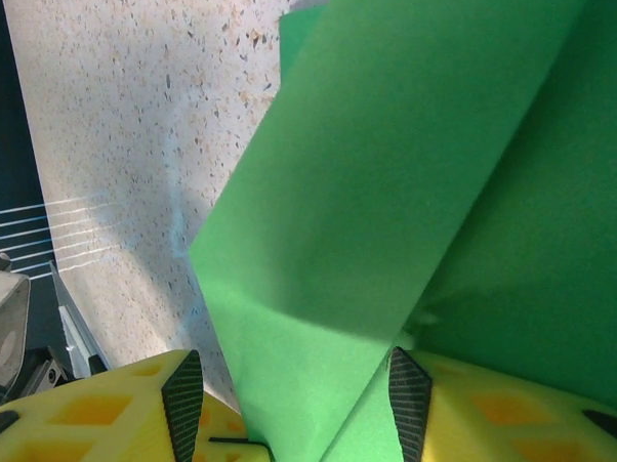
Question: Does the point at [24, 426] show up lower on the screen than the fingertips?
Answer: yes

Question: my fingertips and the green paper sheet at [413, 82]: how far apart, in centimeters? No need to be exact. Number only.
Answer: 7

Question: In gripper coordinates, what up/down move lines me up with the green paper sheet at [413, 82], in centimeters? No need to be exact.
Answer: up: 6

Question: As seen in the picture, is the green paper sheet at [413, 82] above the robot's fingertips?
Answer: yes

